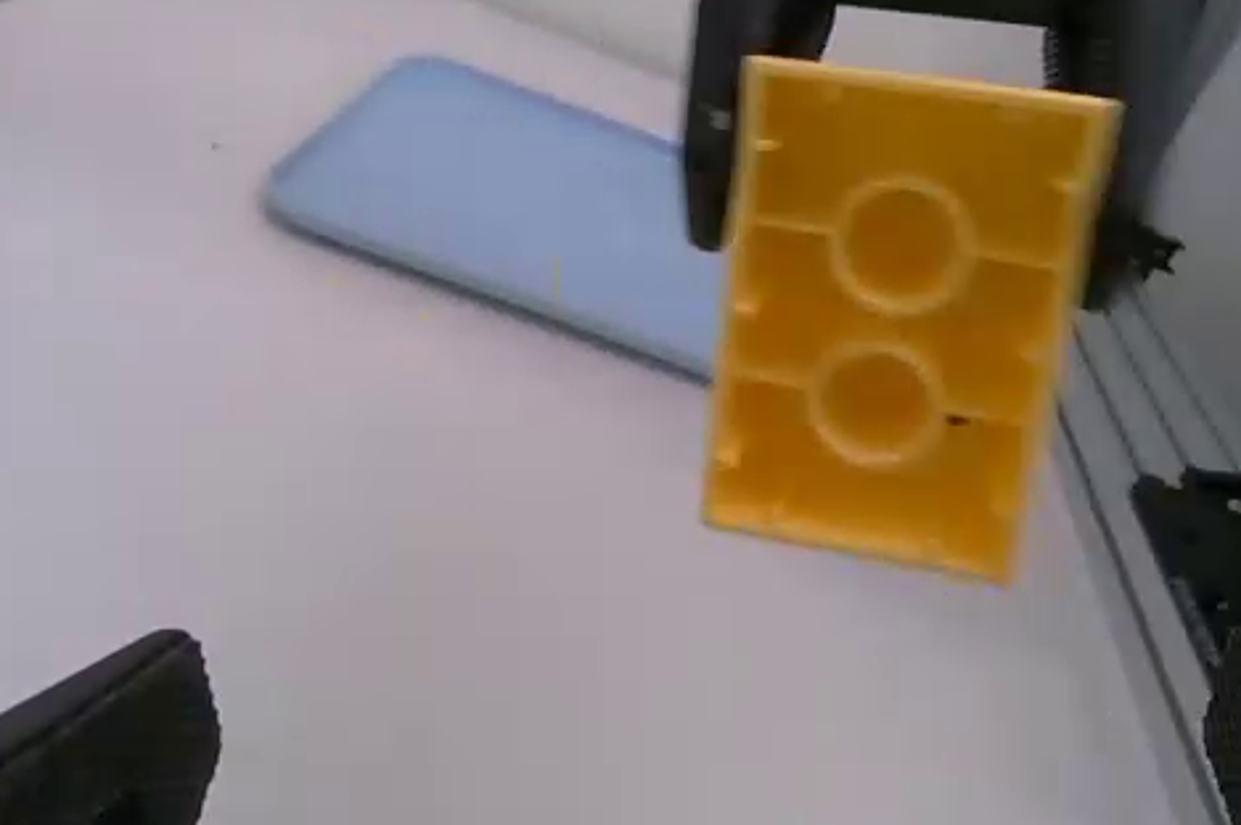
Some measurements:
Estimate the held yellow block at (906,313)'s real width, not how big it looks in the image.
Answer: about 3.2 centimetres
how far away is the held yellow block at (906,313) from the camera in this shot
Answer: about 9.6 centimetres
